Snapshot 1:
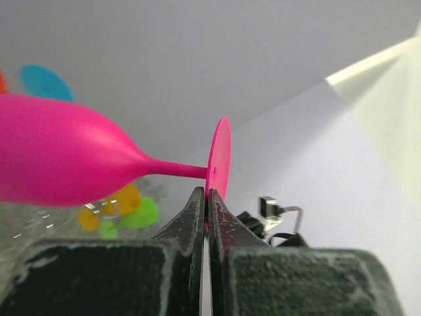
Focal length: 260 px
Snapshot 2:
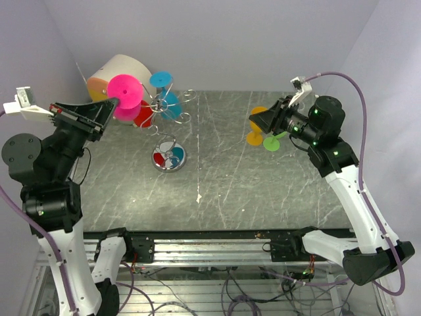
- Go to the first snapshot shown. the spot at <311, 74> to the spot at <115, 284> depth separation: 91 cm
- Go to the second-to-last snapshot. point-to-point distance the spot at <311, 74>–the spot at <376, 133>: 31 cm
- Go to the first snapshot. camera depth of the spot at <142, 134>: 97 cm
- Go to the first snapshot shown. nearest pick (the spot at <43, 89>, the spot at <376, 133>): the spot at <43, 89>
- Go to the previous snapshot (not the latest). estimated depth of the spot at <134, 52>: 67 cm
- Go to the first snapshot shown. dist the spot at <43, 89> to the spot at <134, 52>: 37 cm
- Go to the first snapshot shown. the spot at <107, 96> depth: 77 cm
